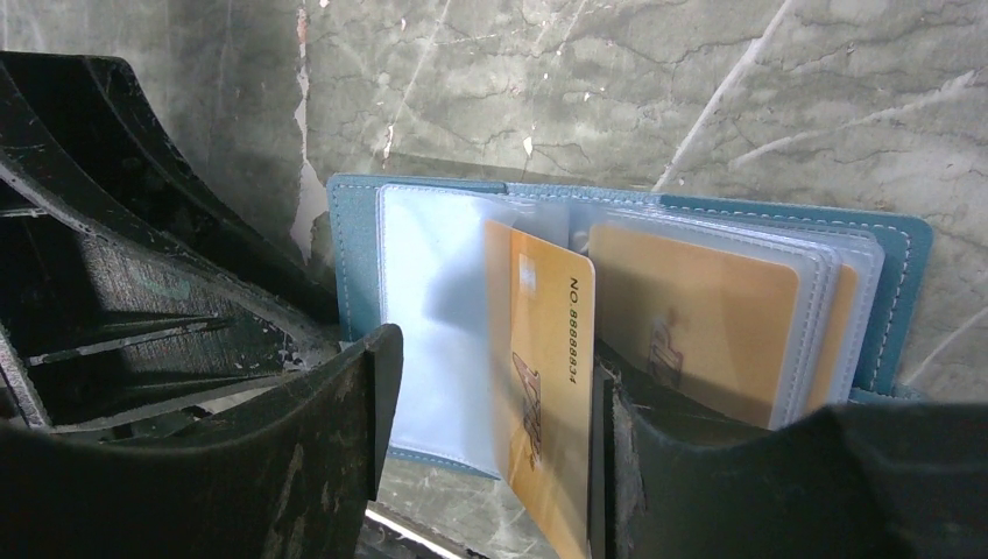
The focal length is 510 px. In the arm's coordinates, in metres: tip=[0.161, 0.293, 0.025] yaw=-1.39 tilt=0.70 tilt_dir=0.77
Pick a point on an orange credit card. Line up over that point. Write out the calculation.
Orange credit card: at (548, 373)
Spot straight below the gripper: (489, 335)
Gap right in the picture ≈ 0.025 m
Gap up in the picture ≈ 0.000 m
Picture right, in the arm's axes = (cos(yaw), sin(yaw)) = (cos(-1.39), sin(-1.39)) = (0.180, -0.984)
Picture up, in the arm's axes = (-sin(yaw), cos(yaw)) = (0.984, 0.180)
Move = gap right × picture right + gap up × picture up = 0.025 × (0.180, -0.984) + 0.000 × (0.984, 0.180) = (0.004, -0.025) m
Target = tip + move = (0.161, 0.293) + (0.004, -0.025) = (0.165, 0.268) m
Length of the move = √(0.004² + (-0.025)²) = 0.025 m
Lined up before the move (within 0.02 m)? 0.025 ≥ 0.02, so no
